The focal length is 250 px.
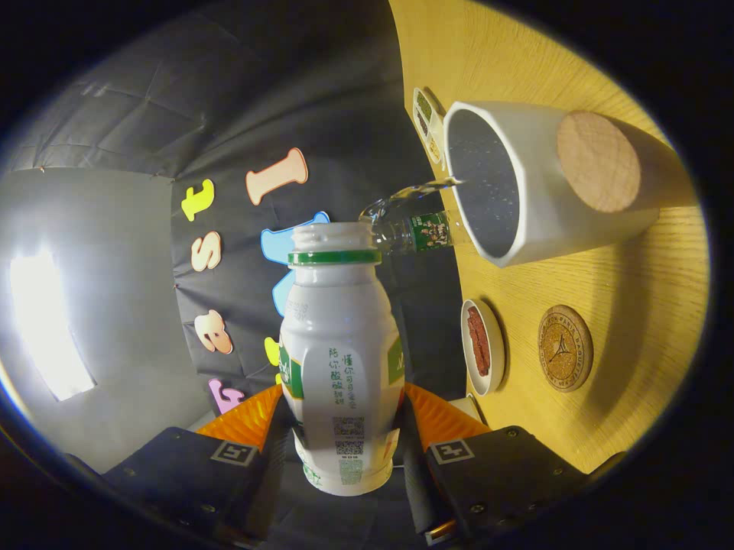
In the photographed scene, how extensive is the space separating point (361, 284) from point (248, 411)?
0.084 meters

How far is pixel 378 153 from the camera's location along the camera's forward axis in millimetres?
737

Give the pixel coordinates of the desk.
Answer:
(647, 290)

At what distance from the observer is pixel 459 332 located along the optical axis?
2.362 feet

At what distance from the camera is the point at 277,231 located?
0.858 meters

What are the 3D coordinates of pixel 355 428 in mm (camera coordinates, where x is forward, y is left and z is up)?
(88, 4, -75)

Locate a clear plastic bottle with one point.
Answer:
[414, 229]

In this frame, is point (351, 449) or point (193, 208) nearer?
point (351, 449)

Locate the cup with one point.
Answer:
(540,198)

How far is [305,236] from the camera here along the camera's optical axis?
0.094 m

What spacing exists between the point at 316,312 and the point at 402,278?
0.682 m

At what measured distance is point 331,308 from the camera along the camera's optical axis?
0.294 ft

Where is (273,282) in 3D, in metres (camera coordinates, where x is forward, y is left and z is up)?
(0.872, 0.341, -0.029)

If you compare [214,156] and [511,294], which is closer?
[511,294]

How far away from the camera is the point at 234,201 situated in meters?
0.887

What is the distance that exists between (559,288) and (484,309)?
7.60 inches

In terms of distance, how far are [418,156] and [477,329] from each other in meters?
0.624

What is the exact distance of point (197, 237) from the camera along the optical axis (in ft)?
3.136

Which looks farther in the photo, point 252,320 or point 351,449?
point 252,320

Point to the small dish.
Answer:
[483, 347]

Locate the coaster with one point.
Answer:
[565,347]

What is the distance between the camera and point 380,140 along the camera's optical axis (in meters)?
0.725
